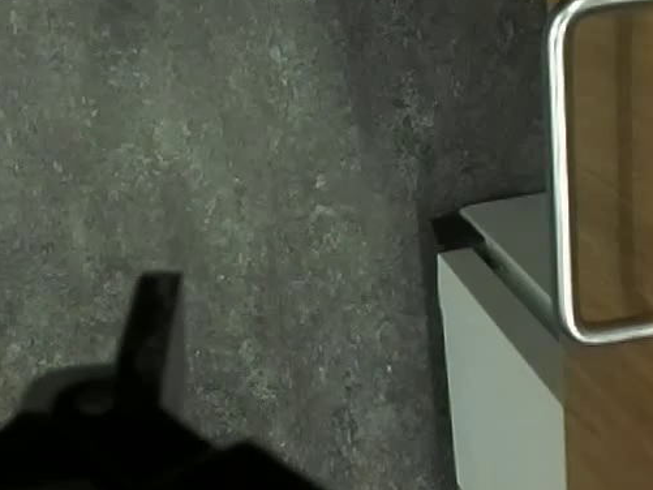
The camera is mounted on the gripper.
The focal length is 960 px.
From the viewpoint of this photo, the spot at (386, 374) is 118 cm away.
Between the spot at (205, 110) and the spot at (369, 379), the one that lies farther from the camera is the spot at (369, 379).
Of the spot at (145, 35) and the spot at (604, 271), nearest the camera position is the spot at (604, 271).
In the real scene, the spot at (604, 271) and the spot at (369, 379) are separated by 87 cm, point to point.
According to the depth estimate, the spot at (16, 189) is 102 cm from the camera.
